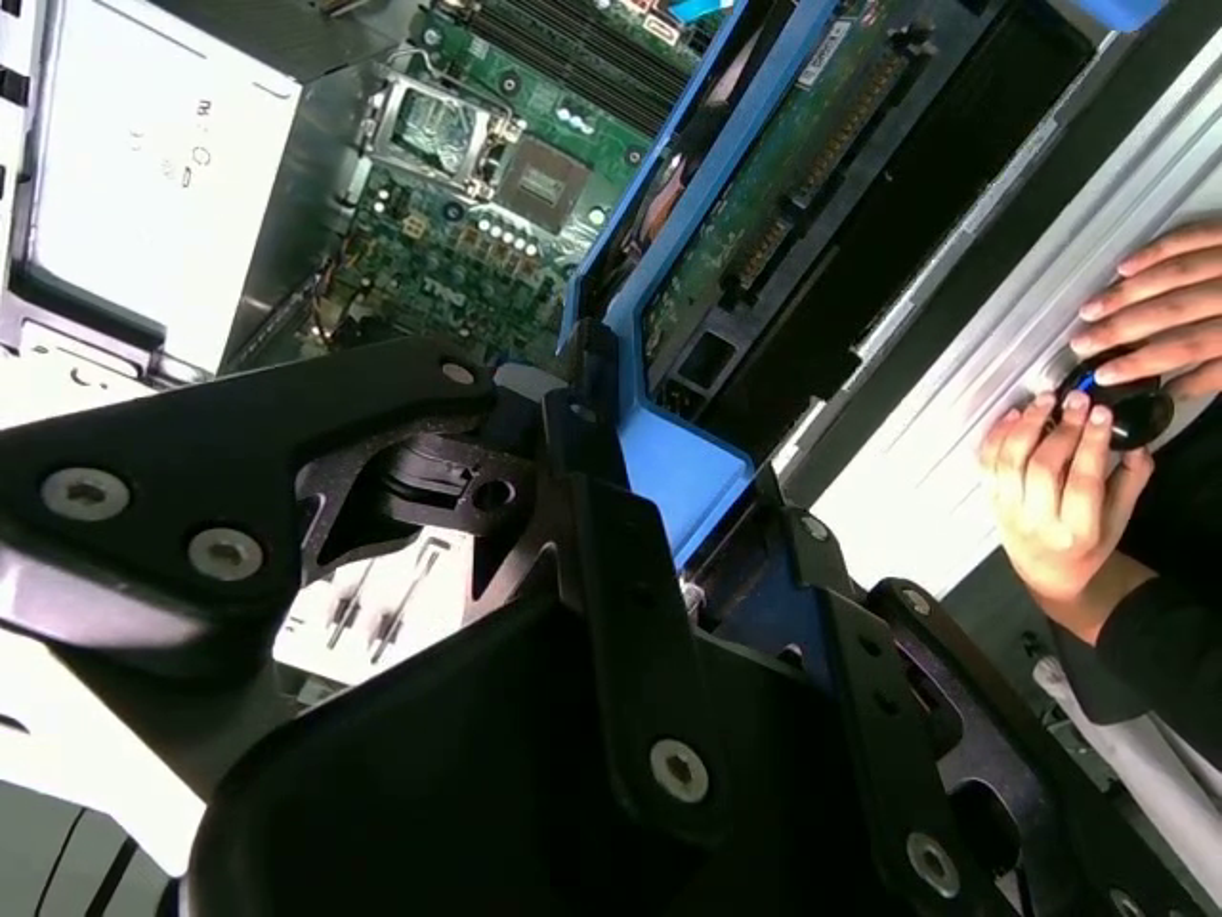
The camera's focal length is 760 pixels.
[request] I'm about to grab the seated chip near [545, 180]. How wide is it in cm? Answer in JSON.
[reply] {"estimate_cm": 4.1}
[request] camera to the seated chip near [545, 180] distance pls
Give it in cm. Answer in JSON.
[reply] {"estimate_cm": 41.5}
